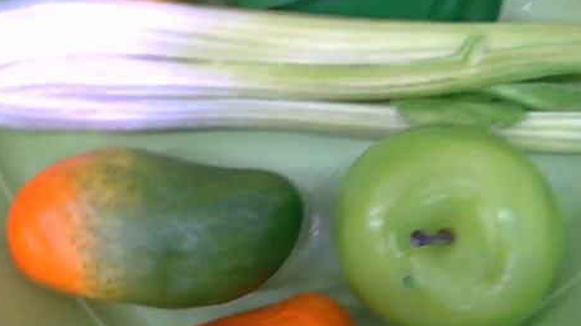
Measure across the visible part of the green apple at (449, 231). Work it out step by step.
True span ~ 7.6 cm
Endpoints: (336, 210), (562, 252)
Span in pixels = sqrt((562 - 336)**2 + (252 - 210)**2) = 230 px
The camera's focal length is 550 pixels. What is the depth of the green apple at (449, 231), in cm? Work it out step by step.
Depth = focal length * true span / span in pixels = 550 * 7.6 / 230 = 18.2 cm
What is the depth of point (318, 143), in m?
0.234
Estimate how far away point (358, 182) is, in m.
0.194
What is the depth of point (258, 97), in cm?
22.5
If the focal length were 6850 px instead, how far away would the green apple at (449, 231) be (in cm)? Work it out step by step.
Depth = focal length * true span / span in pixels = 6850 * 7.6 / 230 = 226.3 cm
